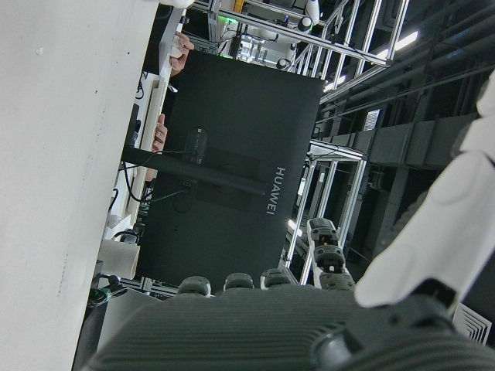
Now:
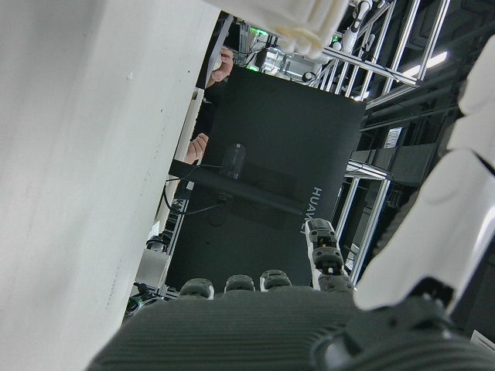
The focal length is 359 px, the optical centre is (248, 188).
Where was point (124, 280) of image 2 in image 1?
[78, 268]
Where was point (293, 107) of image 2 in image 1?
[252, 88]
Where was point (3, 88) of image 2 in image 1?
out of view
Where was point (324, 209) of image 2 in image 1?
[288, 187]
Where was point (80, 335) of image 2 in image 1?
[26, 322]
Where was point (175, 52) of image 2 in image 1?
[103, 30]
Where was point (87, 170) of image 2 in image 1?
out of view
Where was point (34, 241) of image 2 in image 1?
out of view
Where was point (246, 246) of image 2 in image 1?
[213, 231]
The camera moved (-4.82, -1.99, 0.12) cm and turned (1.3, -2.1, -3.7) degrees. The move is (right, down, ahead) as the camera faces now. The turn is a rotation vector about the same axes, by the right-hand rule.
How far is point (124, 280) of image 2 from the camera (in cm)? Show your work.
Same point in image 1: (78, 268)
Lens distortion: small
With the camera's turn undone = (78, 268) rotated by (-1.3, 2.1, 3.7) degrees = (88, 265)
Parallax in x = 88 - 124 = -36 px
Pixels from centre = 88 - 248 = -160 px
Depth = (focal length · move right - pixels from centre · move ahead) / parallax = (359 · (-4.82) - (-160) · 0.12) / (-36) = (-1730.38 - (-19.2)) / (-36) = -1711.18 / (-36) = 47.5 cm
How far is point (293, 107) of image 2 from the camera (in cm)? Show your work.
Same point in image 1: (252, 88)
Lens distortion: small
With the camera's turn undone = (252, 88) rotated by (-1.3, 2.1, 3.7) degrees = (271, 97)
Parallax in x = 271 - 293 = -22 px
Pixels from centre = 271 - 248 = 23 px
Depth = (focal length · move right - pixels from centre · move ahead) / parallax = (359 · (-4.82) - 23 · 0.12) / (-22) = (-1730.38 - 2.76) / (-22) = -1733.14 / (-22) = 78.8 cm
